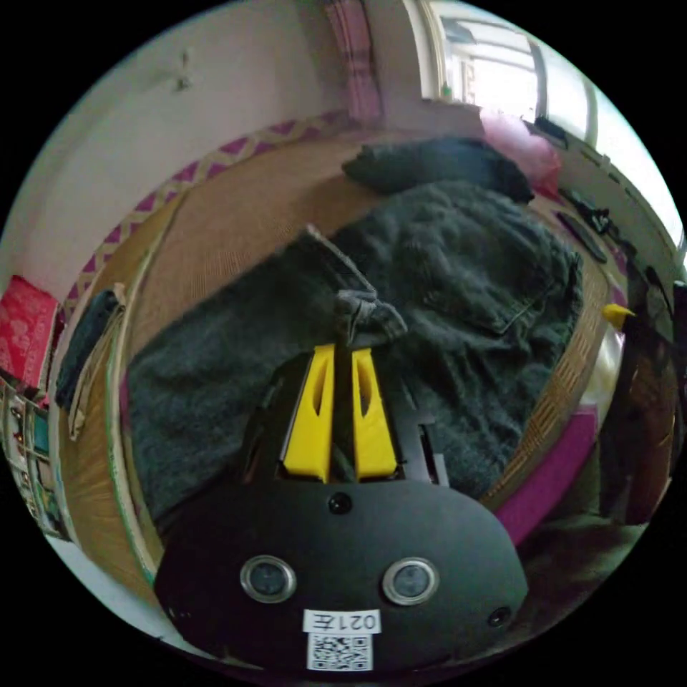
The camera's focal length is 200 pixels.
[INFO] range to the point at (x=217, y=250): 37 centimetres
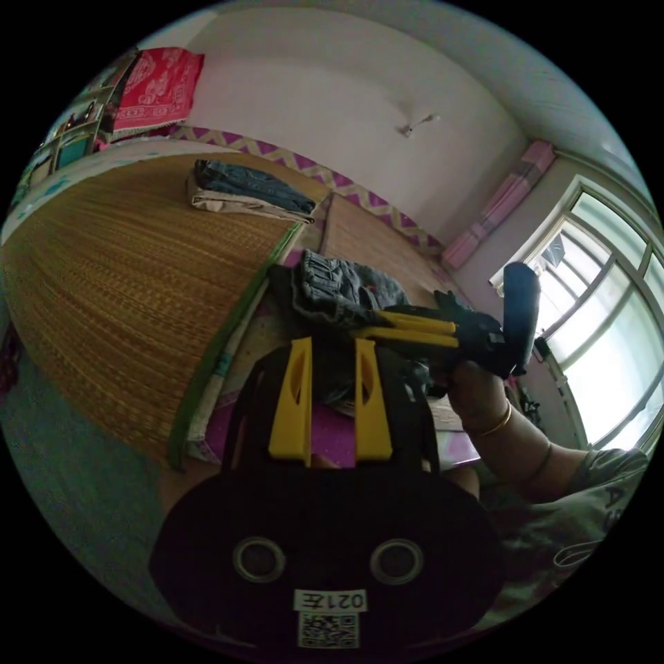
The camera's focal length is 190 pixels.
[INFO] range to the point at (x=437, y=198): 163 centimetres
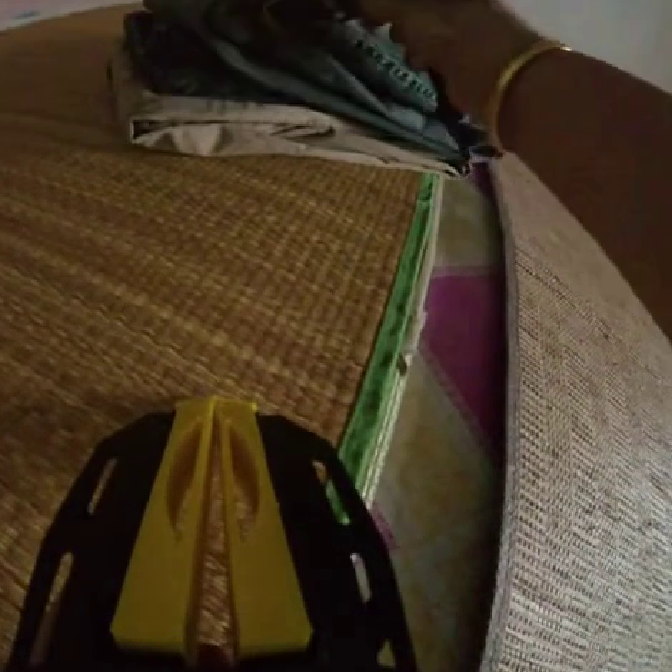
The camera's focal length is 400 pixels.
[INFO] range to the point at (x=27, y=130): 32 centimetres
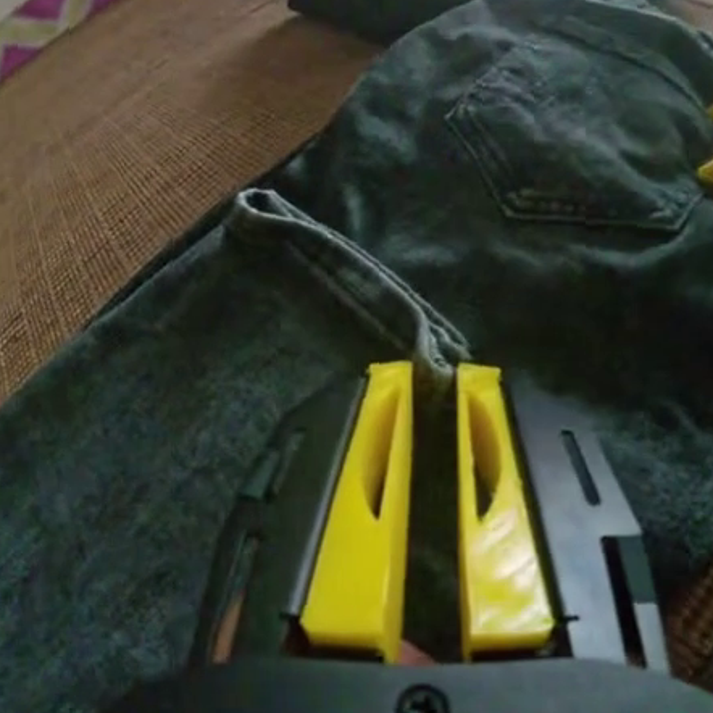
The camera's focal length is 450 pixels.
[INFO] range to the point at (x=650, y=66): 25 centimetres
